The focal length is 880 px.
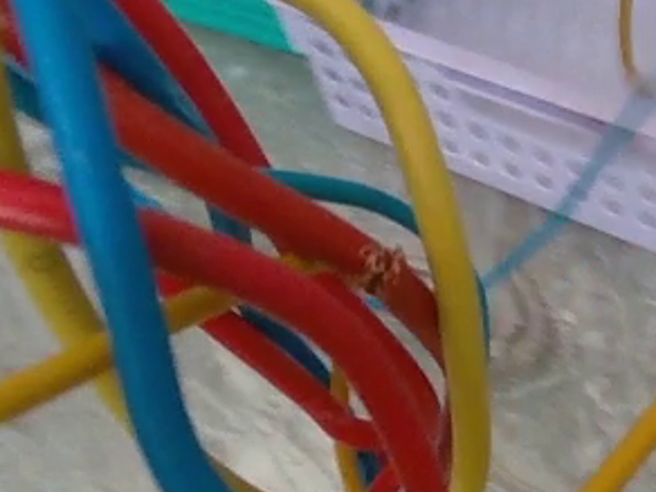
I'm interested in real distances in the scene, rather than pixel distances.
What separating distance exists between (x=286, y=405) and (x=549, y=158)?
13.6 cm

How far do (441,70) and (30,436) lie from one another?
21.0 centimetres

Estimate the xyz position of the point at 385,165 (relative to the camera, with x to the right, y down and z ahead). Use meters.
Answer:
(0.026, -0.036, 0.402)

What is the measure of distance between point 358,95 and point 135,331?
340 millimetres

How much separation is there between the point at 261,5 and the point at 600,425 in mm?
246

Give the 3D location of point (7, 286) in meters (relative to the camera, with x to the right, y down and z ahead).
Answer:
(-0.137, 0.019, 0.409)

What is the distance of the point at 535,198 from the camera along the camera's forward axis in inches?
14.13

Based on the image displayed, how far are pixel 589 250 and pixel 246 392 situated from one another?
0.147m

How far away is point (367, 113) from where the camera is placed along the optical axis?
0.395 meters

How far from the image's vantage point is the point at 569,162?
322 millimetres

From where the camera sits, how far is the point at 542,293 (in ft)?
1.110

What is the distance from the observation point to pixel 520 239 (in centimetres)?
35.8

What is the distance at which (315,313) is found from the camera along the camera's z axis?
6.6cm

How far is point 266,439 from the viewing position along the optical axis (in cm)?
32.9

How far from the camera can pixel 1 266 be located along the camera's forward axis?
41.8cm

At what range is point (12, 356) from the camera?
0.383 m

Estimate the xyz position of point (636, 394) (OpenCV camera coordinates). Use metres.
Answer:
(0.111, 0.053, 0.301)
